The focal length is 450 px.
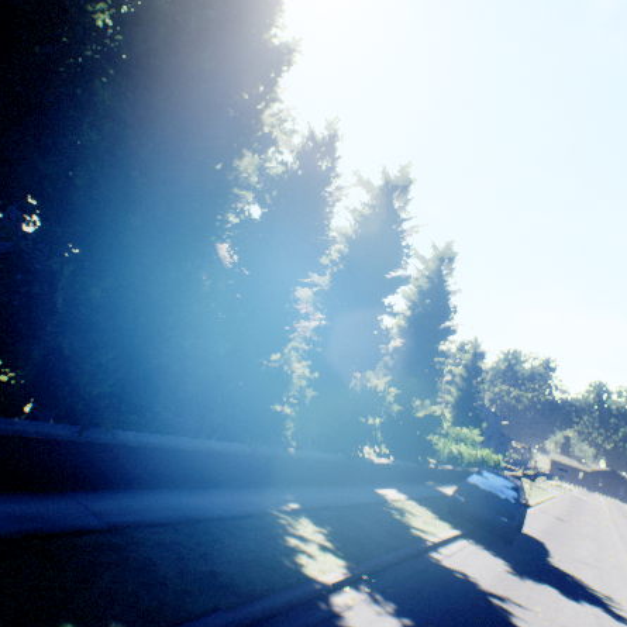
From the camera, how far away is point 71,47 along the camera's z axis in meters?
10.9

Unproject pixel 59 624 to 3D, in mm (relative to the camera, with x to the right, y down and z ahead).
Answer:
(-1928, 2381, 4001)

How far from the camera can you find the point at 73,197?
23.8 feet

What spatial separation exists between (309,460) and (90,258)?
719 centimetres

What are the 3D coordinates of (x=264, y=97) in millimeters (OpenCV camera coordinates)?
(-902, -4047, 8207)

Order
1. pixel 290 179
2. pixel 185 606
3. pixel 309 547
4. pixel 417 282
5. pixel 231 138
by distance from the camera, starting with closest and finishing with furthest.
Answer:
1. pixel 185 606
2. pixel 309 547
3. pixel 231 138
4. pixel 290 179
5. pixel 417 282

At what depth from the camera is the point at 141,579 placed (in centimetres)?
502

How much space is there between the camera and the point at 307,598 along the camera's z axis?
19.4 ft

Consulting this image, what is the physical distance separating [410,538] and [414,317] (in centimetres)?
1199

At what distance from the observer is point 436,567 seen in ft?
29.1

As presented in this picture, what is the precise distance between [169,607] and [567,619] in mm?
7323

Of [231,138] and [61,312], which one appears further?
[231,138]

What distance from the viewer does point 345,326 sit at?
14795 millimetres

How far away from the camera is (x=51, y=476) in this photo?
675cm

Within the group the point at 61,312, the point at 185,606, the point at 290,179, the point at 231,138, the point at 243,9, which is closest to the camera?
the point at 185,606

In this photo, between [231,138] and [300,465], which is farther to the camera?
[300,465]

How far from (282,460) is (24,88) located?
10272 millimetres

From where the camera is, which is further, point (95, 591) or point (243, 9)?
point (243, 9)

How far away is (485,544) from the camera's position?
12144 millimetres

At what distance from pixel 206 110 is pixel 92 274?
3.56m

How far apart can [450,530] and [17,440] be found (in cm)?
996

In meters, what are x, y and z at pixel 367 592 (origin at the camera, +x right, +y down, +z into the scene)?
(0.80, 3.88, 6.73)

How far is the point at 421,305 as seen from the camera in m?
20.7
